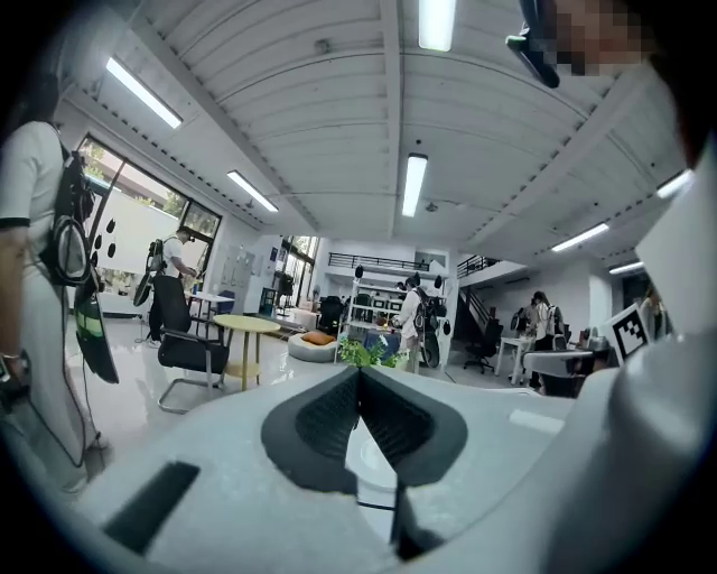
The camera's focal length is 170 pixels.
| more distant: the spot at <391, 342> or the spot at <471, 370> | the spot at <471, 370> |
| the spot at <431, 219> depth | 3.05 metres |
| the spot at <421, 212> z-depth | 2.90 metres |
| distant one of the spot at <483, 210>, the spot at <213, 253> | the spot at <213, 253> |
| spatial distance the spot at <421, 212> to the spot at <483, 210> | 1.09 metres |
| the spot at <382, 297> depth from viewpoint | 3.36 metres |
